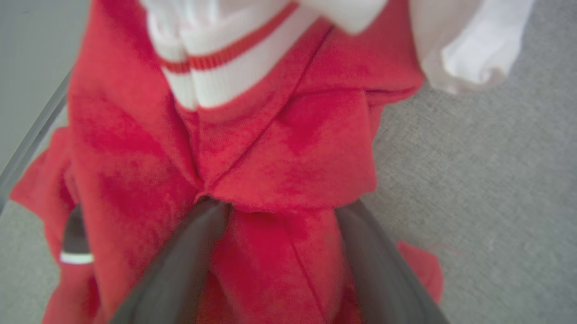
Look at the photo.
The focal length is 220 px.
The distance between the lens and the point at (440, 108) is 9 cm.
The distance from the point at (464, 250) to the point at (427, 117) is 6 cm.
The point at (453, 263) sits 9 cm from the camera.
The point at (415, 200) lies at roughly 9 cm from the camera.
The point at (501, 284) is at a depth of 9 cm.
